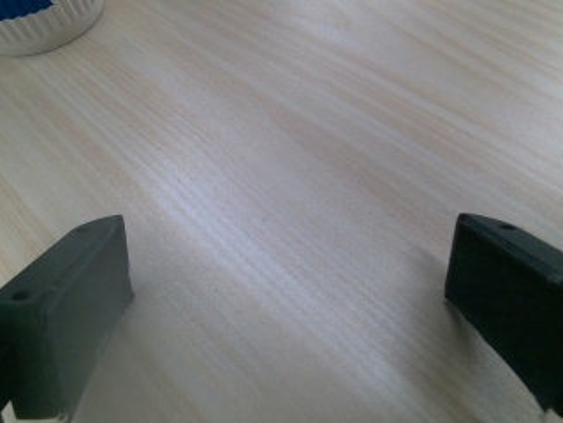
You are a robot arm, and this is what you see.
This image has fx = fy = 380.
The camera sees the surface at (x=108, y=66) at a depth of 0.139 m.
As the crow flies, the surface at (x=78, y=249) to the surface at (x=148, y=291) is 0.033 m.
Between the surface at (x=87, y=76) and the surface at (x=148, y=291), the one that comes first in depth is the surface at (x=148, y=291).
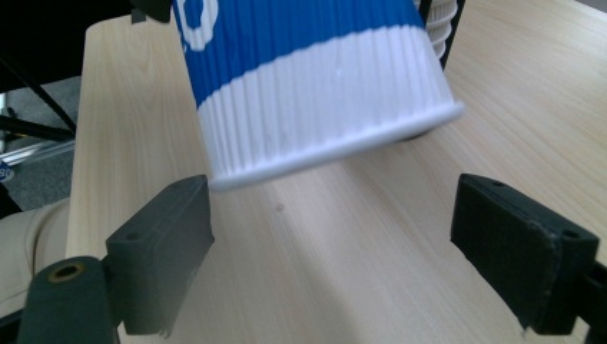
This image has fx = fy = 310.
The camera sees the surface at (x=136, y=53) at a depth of 0.372 m.
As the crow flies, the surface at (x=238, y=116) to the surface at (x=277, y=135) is 0.010 m.
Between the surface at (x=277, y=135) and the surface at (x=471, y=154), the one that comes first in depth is the surface at (x=277, y=135).
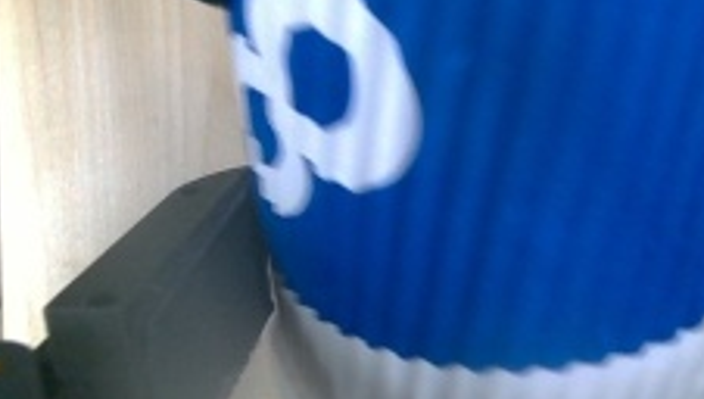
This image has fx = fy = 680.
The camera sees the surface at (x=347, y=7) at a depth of 0.071 m.
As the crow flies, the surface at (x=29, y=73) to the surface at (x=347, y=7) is 0.198 m.
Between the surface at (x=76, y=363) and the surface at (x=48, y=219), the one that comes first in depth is the surface at (x=76, y=363).
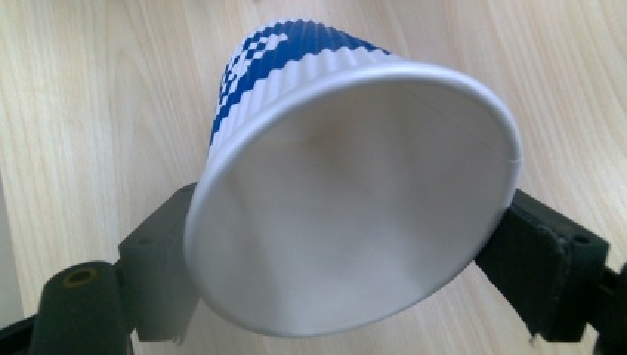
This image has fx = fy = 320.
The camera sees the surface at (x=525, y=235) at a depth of 0.073 m.
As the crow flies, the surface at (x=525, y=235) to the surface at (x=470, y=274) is 0.120 m.
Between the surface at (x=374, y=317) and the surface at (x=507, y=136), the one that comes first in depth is the surface at (x=507, y=136).
